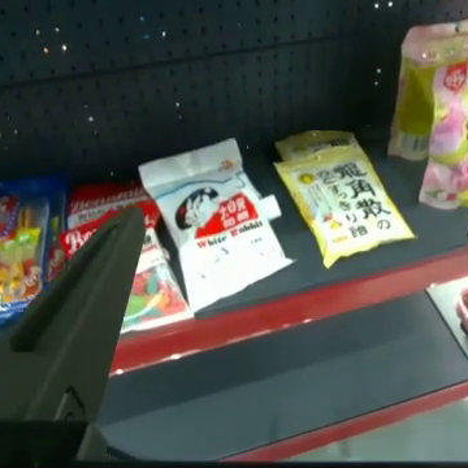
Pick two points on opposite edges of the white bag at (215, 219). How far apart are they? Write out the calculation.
Real span ≈ 14.3 cm
Edge pixels: (173, 236), (272, 197)
Span in pixels = sqrt((272 - 173)^2 + (236 - 197)^2) = 106 px
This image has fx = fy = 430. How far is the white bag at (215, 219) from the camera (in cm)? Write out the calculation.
Depth = focal length * real span / span in pixels = 430 * 14.3 / 106 = 58.0 cm
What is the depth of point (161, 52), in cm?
55.2
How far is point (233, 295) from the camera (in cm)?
51.3
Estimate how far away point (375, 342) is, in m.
0.91
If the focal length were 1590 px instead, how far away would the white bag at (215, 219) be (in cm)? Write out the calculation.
Depth = focal length * real span / span in pixels = 1590 * 14.3 / 106 = 214.5 cm
